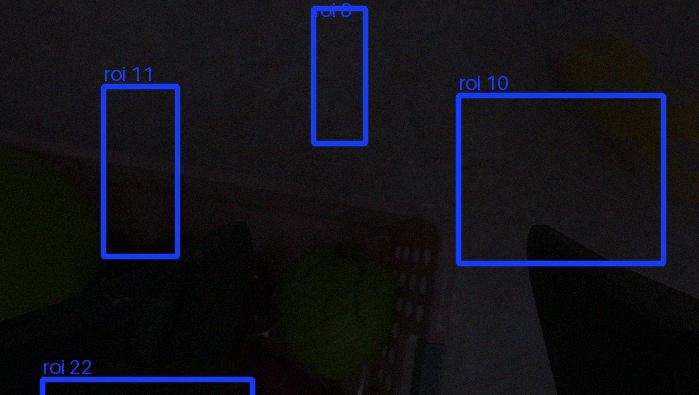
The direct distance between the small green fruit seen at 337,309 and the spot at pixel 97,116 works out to 7.4 inches.
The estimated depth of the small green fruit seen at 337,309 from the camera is 9.8 inches.
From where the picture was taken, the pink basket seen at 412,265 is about 10.6 inches away.
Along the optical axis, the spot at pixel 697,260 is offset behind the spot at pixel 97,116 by 2.4 inches.
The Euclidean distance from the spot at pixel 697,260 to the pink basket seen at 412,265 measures 10.0 inches.
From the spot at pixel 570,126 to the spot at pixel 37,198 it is 13.0 inches.
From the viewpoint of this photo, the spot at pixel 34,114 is 11.6 inches away.
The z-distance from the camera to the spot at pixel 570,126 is 13.8 inches.
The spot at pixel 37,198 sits 8.0 inches from the camera.
